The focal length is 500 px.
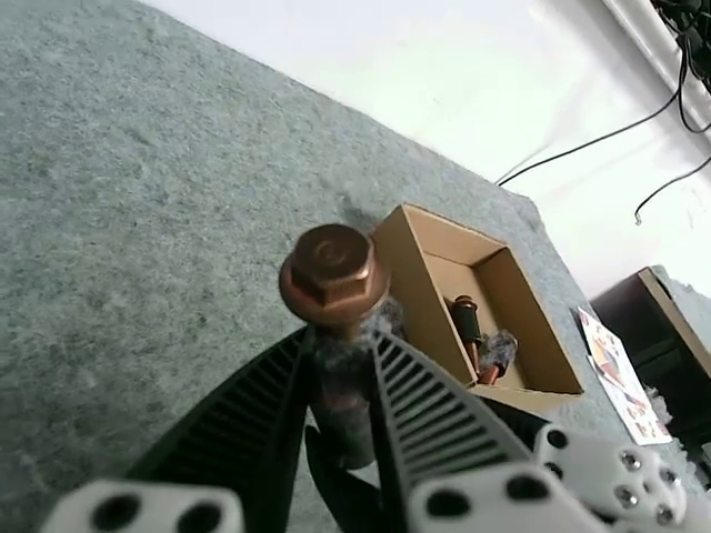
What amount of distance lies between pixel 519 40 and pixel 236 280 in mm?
423

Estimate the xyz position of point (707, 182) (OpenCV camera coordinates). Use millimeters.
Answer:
(619, -146, 882)

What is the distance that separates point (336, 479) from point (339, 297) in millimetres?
70

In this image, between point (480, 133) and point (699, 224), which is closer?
point (480, 133)

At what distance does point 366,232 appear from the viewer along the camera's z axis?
0.408 m

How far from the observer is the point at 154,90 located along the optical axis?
0.338m

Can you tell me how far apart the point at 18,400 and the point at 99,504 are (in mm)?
140

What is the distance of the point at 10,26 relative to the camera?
0.287 m

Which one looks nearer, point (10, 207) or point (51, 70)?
point (10, 207)

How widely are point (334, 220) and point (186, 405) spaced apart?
0.689 ft

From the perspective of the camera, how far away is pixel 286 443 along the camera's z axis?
9.9 cm

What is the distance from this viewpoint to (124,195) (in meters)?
0.269

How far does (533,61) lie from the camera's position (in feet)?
1.839

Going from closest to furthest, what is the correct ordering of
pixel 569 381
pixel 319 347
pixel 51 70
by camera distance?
1. pixel 319 347
2. pixel 51 70
3. pixel 569 381

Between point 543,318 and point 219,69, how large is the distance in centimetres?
34.4

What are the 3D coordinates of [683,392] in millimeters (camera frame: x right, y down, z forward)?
(644, 250, 985)

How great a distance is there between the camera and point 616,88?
63.2cm

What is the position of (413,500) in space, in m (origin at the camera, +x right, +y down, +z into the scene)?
(0.009, 0.035, 0.074)

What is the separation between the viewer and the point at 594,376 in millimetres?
538

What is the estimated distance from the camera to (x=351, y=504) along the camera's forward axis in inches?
5.49

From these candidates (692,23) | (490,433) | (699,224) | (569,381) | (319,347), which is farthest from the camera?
(699,224)

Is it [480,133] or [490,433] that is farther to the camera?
[480,133]

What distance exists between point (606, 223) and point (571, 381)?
61.4 cm
